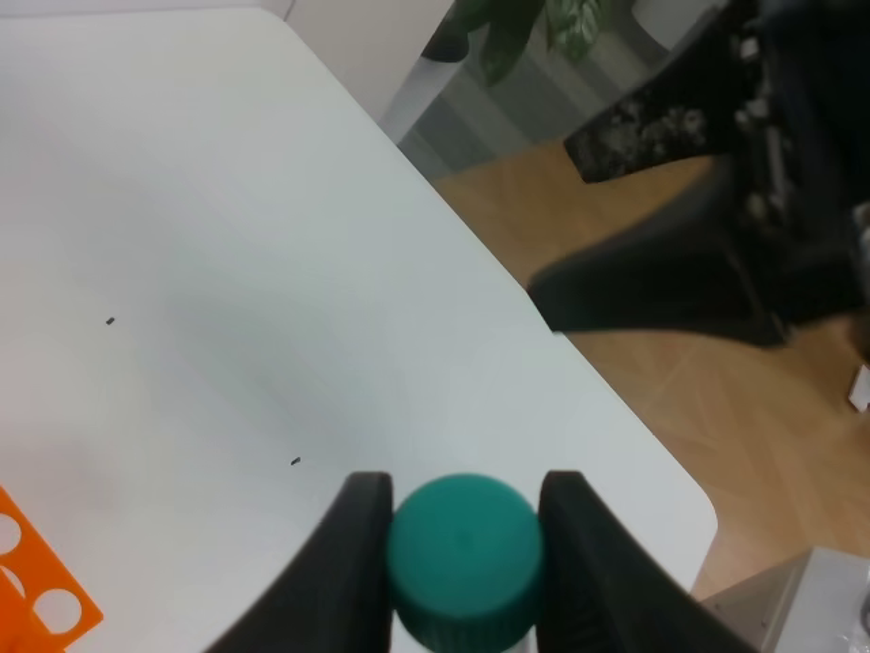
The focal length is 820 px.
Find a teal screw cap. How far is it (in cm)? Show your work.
Pixel: (466, 540)
Endpoints: (388, 563), (543, 563)
Size in pixels = 543 - 388 = 155 px
True size: about 1.9 cm
Depth = focal length * true size / size in pixels = 820 * 1.9 / 155 = 10.1 cm
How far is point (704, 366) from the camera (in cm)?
258.0
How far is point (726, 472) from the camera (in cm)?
231.7
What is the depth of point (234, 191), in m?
0.539
